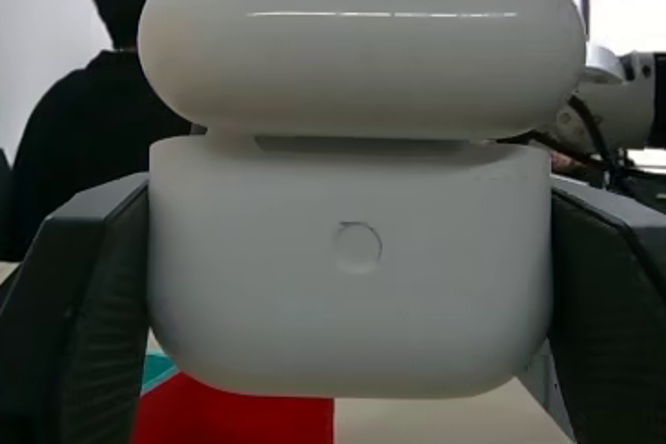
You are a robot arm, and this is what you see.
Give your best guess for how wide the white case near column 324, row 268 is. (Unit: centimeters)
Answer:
3.1 cm
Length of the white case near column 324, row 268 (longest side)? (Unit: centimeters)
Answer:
4.9 cm
